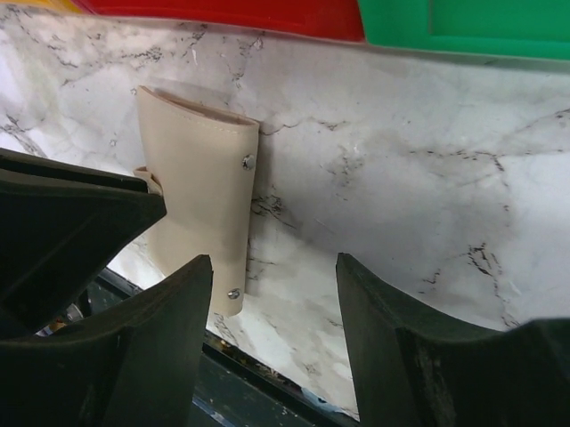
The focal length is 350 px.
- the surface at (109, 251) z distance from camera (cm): 16.2
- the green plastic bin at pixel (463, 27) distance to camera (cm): 7.3
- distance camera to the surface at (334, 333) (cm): 17.9
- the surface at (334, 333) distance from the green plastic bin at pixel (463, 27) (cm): 14.7
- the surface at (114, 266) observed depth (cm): 28.1
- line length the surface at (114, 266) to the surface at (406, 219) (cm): 23.9
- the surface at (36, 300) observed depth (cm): 14.0
